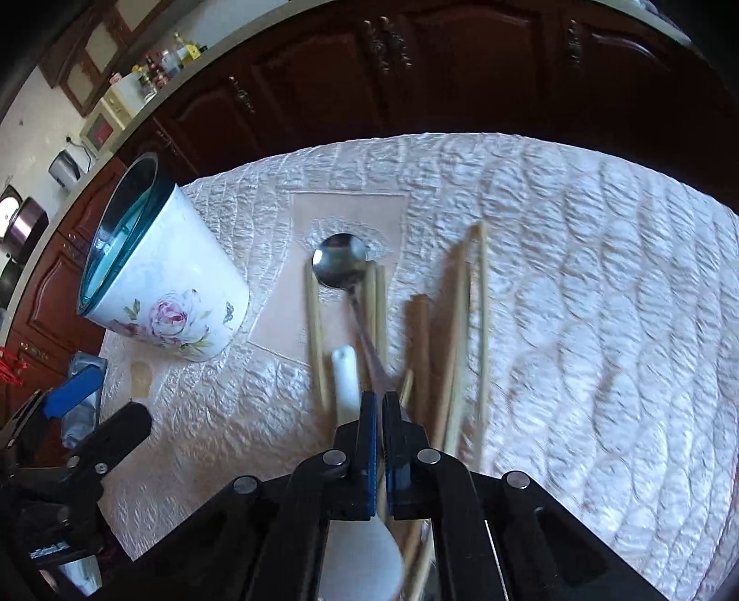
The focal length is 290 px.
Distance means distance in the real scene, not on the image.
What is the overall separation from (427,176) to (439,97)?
1.864ft

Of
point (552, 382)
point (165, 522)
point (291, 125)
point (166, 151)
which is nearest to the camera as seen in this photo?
point (552, 382)

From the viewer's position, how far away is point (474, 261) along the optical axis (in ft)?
0.540

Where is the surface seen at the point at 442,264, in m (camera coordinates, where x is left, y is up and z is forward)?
(-0.045, 0.040, 0.173)

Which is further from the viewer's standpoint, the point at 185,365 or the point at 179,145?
the point at 179,145

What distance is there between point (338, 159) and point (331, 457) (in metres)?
0.206

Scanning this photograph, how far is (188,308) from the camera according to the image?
0.537 feet

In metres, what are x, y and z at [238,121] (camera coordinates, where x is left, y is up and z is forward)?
(0.400, 0.624, 0.620)

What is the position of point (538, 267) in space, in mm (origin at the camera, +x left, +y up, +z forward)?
(-102, 37, 149)

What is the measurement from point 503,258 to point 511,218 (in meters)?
0.026

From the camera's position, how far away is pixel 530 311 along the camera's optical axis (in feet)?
0.482

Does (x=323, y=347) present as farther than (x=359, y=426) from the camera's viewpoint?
Yes

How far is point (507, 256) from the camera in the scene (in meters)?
0.157

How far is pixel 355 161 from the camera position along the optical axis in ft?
0.617

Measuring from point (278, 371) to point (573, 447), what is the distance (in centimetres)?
18.3

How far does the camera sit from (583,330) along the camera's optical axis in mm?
131

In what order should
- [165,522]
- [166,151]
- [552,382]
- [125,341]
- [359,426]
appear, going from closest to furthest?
[359,426] < [552,382] < [165,522] < [125,341] < [166,151]

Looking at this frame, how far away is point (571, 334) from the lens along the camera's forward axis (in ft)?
0.438

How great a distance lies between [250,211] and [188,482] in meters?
0.242

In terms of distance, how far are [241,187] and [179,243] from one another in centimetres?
12.9

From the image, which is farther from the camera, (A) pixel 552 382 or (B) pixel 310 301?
(B) pixel 310 301

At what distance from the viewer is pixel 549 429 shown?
0.392ft

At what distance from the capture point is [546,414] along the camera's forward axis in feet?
0.403
